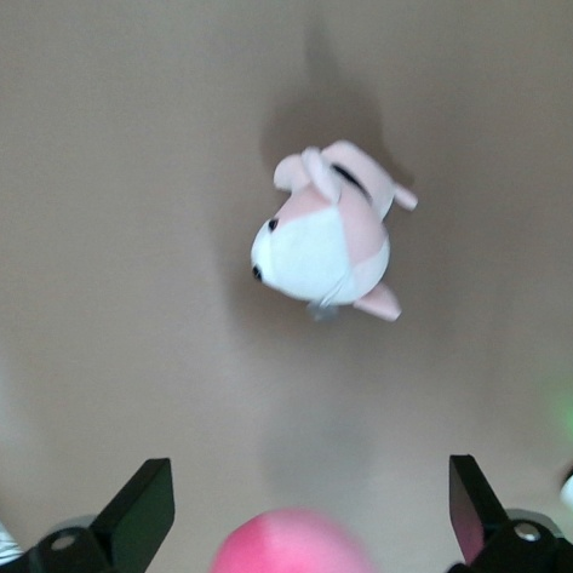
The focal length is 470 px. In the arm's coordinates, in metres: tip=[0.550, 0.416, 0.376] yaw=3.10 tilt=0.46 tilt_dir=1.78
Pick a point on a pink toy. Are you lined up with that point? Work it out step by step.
Pink toy: pixel (321, 251)
Going straight down, the gripper lands at: (281, 165)
Offset right in the image: about 0.024 m
Offset up in the image: about -0.023 m
Image right, in the arm's axes = (cos(yaw), sin(yaw)) = (cos(3.10), sin(3.10)) = (-0.999, 0.042)
Image up, in the arm's axes = (-sin(yaw), cos(yaw)) = (-0.042, -0.999)
Move = offset right * image right + offset up * image up = 0.024 * (-0.999, 0.042) + (-0.023) * (-0.042, -0.999) = (-0.023, 0.024) m
Target = tip + move = (0.550, 0.416) + (-0.023, 0.024) = (0.527, 0.440) m
Distance to move = sqrt((-0.023)^2 + 0.024^2) = 0.033 m
Lined up (within 0.02 m)? 0.033 >= 0.02, so no
